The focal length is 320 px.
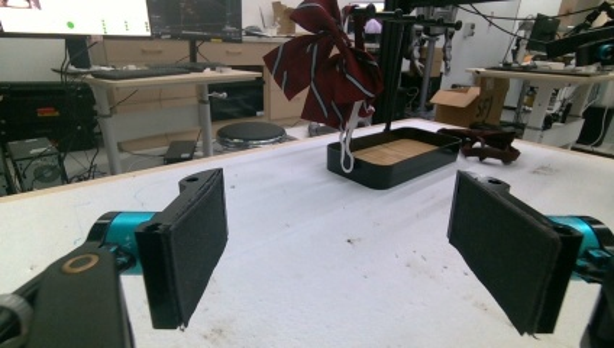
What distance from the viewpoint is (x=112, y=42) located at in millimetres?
2071

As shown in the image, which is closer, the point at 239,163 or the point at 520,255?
the point at 520,255

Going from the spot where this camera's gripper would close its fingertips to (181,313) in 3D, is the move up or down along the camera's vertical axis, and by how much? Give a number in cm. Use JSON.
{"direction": "down", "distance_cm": 2.4}

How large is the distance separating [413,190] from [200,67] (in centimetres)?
159.9

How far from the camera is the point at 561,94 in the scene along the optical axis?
2.468 meters

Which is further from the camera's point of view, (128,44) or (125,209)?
(128,44)

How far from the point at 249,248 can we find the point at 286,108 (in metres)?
3.059

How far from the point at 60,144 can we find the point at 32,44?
713 mm

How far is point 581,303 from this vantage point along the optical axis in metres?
0.205

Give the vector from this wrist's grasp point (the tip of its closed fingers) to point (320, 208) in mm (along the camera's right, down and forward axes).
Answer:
(4, 26, 201)

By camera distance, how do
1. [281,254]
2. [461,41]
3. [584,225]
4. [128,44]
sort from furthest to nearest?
1. [461,41]
2. [128,44]
3. [281,254]
4. [584,225]

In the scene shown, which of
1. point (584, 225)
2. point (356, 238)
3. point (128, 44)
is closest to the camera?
point (584, 225)

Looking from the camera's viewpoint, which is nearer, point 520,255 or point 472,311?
point 520,255

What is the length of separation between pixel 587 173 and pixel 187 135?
256.4cm

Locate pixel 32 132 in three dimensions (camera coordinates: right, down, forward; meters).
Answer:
(-1.891, -0.284, 2.146)

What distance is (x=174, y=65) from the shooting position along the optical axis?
1706 mm

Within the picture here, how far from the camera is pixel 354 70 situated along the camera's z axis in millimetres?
332

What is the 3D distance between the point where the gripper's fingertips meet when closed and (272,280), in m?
0.125

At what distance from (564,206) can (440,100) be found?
207.1 cm

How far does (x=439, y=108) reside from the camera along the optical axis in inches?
89.15

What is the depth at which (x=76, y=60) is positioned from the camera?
4.684 feet

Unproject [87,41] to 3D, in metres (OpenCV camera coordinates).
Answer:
(-0.998, -0.602, 1.415)

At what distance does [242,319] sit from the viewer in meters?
0.183

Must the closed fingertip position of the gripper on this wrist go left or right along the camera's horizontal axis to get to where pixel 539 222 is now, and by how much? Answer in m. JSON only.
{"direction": "right", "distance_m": 0.041}

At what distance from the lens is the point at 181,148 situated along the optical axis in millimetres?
2354

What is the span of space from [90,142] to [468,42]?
438.8cm

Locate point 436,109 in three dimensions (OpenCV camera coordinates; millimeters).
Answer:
(945, -472, 2296)
